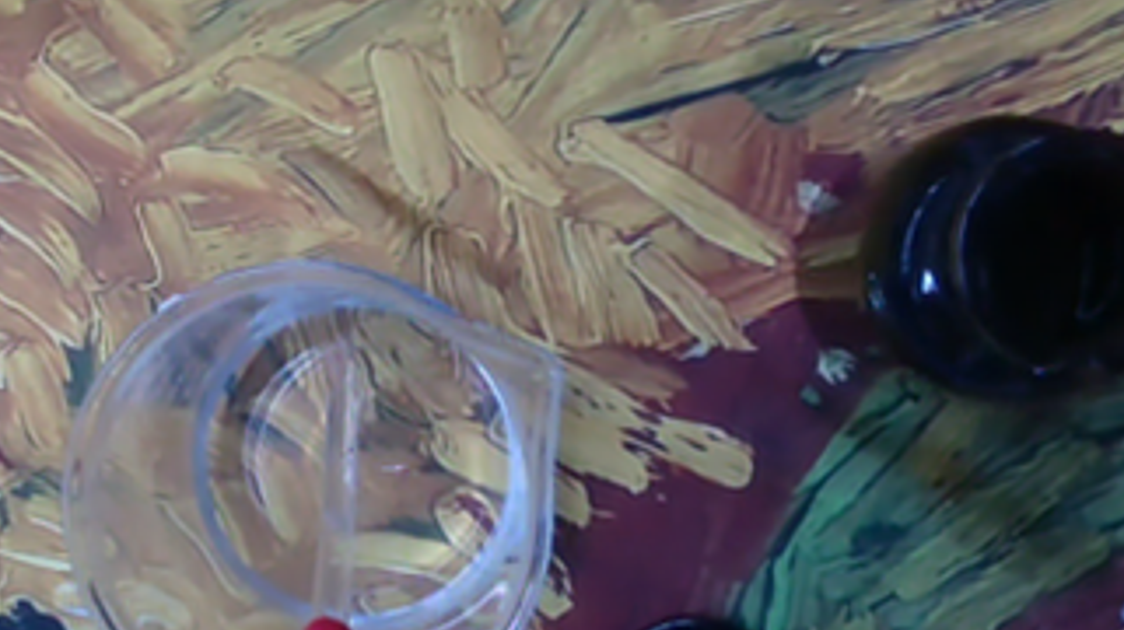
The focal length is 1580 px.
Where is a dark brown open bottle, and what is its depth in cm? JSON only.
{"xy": [1031, 253], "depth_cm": 27.1}
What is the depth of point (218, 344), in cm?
38.0
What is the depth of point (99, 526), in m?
0.381
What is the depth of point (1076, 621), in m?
0.363
